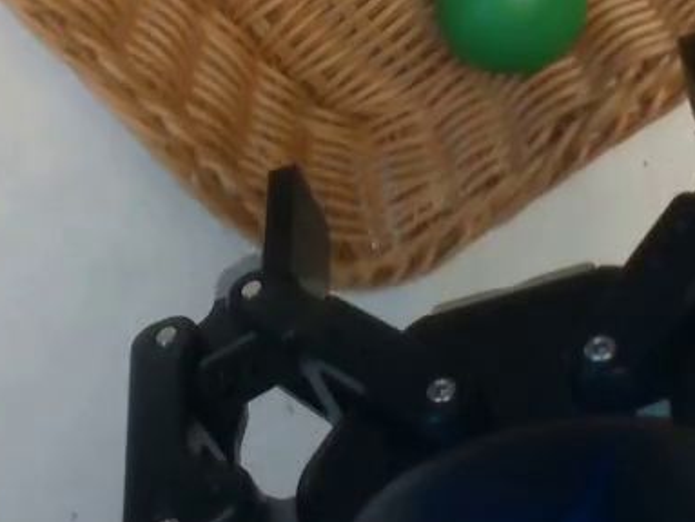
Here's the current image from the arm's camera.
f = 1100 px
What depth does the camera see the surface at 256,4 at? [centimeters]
34.9 centimeters
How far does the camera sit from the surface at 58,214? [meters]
0.409 meters
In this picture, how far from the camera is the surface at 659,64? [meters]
0.313 meters
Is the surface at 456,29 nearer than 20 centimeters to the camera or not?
No
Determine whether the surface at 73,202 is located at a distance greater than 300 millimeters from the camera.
Yes
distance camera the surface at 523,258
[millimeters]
407 millimeters
